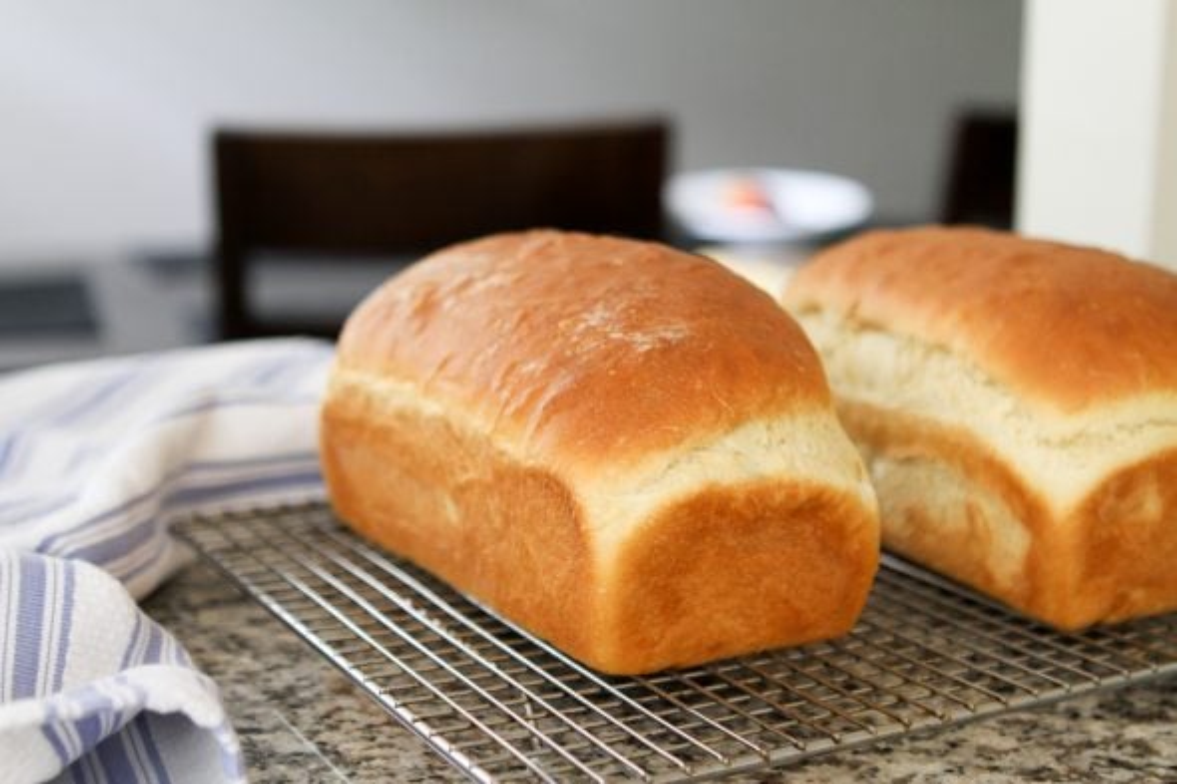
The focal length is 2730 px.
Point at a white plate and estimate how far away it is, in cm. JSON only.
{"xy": [765, 204], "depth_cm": 322.9}
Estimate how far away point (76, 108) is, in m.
3.462
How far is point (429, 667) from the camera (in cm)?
113.9
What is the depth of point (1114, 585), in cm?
118.4
